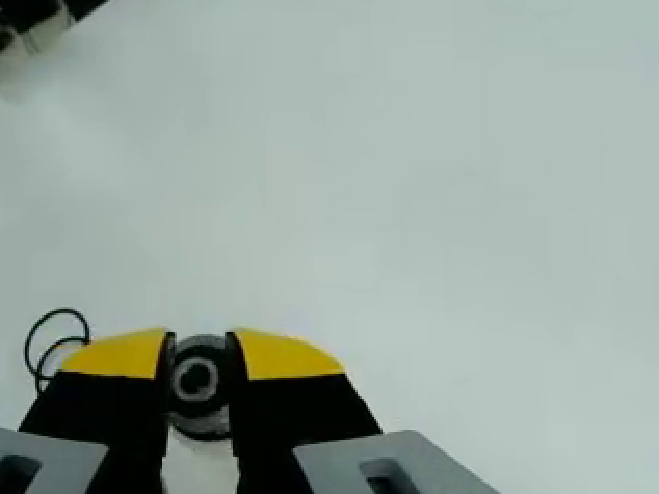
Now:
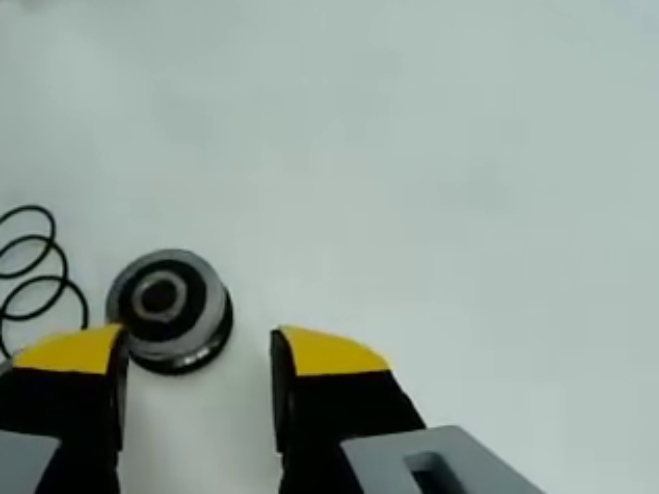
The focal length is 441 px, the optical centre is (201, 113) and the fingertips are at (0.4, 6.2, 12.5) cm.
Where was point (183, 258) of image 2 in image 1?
[213, 343]
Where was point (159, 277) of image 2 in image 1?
[193, 362]
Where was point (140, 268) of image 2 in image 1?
[176, 354]
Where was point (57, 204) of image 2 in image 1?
[83, 300]
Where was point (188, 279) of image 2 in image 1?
[218, 361]
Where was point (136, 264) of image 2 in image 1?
[170, 351]
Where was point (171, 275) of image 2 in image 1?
[203, 360]
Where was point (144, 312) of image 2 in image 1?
[183, 394]
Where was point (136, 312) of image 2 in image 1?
[176, 394]
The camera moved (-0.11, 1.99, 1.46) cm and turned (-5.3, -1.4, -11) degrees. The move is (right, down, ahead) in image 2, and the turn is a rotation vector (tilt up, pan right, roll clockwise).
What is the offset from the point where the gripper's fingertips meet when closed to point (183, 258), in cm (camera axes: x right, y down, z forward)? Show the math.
Match in image 1: (213, 343)
Lens distortion: too large to triangulate
Estimated depth ≈ 14.6 cm
Right of the camera ≈ -0.6 cm
Down from the camera ≈ 5.0 cm
Offset = (right, down, depth) - fingertips = (-0.6, 5.0, 14.6) - (0.4, 6.2, 12.5) = (-1.0, -1.2, 2.1) cm
Between the fingers? no
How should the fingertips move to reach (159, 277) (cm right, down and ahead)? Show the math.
Match in image 1: (193, 362)
Lens distortion: too large to triangulate
Estimated depth ≈ 14.1 cm
Right of the camera ≈ -1.4 cm
Down from the camera ≈ 5.5 cm
Offset = (right, down, depth) - fingertips = (-1.4, 5.5, 14.1) - (0.4, 6.2, 12.5) = (-1.8, -0.7, 1.6) cm
Between the fingers? no
